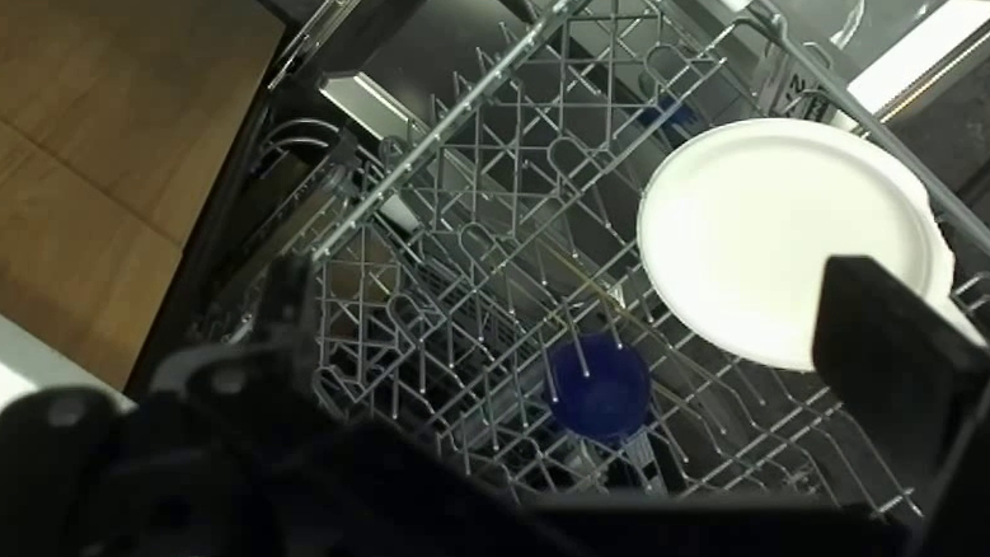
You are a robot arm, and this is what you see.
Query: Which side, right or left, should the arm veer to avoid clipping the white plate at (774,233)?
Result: left
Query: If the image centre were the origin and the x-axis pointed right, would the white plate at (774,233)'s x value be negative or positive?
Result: positive
